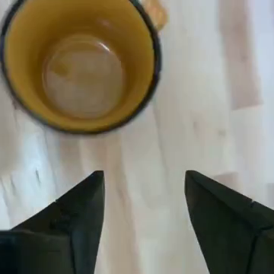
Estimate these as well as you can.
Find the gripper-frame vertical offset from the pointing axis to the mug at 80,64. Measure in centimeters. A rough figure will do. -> 4 up
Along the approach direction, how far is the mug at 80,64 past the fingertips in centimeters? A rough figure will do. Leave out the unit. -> 18
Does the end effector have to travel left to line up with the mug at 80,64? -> yes
